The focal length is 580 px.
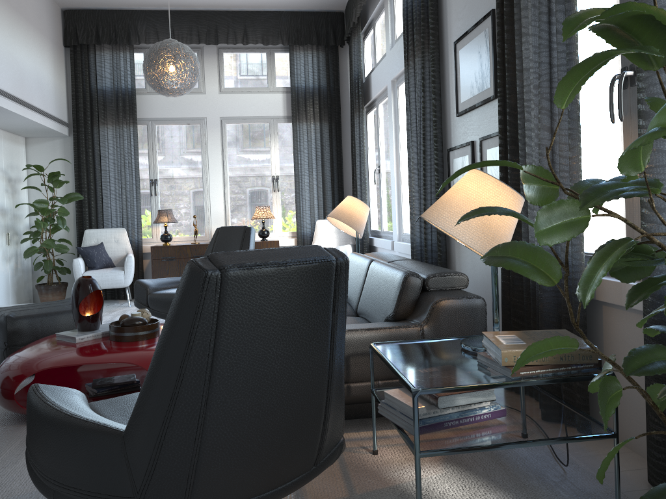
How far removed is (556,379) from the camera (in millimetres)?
1576

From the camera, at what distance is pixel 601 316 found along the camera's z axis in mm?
2206

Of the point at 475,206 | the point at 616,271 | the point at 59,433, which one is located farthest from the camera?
the point at 475,206

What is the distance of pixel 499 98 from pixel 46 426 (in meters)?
2.26

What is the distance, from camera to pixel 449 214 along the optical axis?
1858 mm

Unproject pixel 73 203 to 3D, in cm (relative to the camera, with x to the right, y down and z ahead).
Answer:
(-298, -26, 662)

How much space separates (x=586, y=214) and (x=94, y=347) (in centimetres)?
240

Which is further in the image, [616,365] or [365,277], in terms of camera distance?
[365,277]

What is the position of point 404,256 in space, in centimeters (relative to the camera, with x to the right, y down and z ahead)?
(63, 26, 508)

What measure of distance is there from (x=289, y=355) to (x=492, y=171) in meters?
2.16

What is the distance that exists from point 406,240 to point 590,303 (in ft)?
9.53

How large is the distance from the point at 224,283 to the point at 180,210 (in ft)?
19.4

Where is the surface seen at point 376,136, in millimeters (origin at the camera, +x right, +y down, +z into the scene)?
(475, -971, 6239)

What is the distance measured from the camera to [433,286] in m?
2.48

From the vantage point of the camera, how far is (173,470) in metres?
1.21

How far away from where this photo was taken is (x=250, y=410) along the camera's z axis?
1.24 meters

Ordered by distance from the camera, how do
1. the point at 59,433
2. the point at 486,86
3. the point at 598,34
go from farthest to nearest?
the point at 486,86
the point at 59,433
the point at 598,34

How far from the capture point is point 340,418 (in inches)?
57.5

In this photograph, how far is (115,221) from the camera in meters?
6.56

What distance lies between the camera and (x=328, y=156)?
271 inches

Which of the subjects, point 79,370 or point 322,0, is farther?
point 322,0

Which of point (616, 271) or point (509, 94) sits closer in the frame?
point (616, 271)

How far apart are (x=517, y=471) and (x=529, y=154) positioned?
1.31 m
